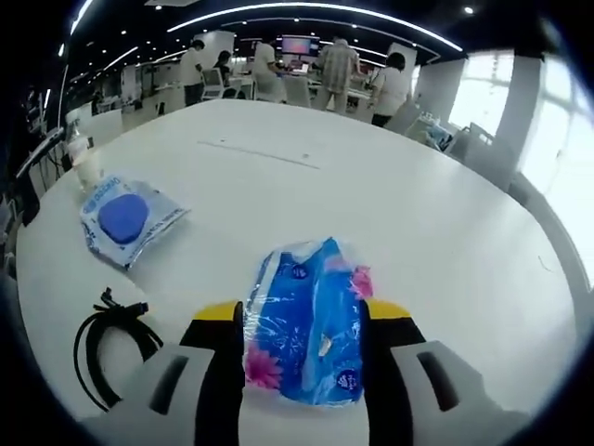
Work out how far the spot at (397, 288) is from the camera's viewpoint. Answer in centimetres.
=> Approximately 18.4 centimetres.
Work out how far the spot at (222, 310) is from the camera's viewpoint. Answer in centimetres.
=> Approximately 8.8 centimetres.
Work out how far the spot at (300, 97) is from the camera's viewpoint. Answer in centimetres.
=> Approximately 172.2 centimetres.
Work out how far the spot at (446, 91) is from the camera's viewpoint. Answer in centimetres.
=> Approximately 276.1 centimetres.
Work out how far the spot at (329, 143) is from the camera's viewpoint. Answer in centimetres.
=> Approximately 47.1 centimetres.
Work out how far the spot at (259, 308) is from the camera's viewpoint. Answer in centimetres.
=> Approximately 14.6 centimetres.
